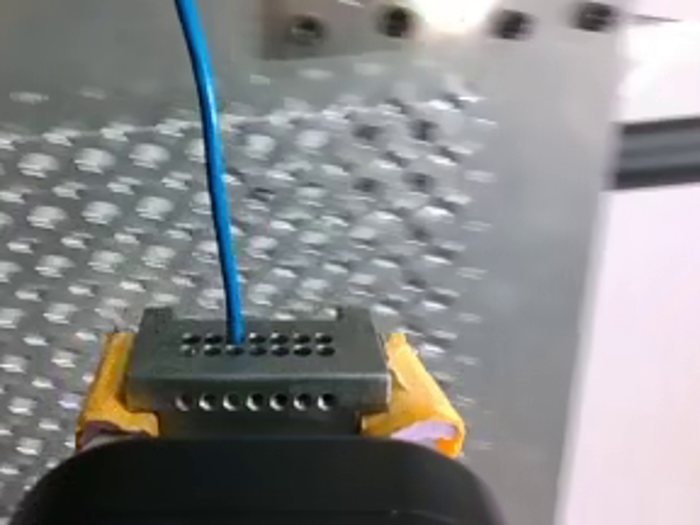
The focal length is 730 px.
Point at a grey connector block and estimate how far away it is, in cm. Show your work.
Location: (295, 382)
Endpoints: (127, 371), (387, 371)
Size in the image = 387 - 127 = 260 px
Physical size: about 4.0 cm
Distance = focal length * physical size / size in the image = 730 * 4.0 / 260 = 11.2 cm
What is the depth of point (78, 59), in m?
0.252
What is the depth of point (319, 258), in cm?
28.4
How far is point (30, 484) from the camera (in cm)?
31.4
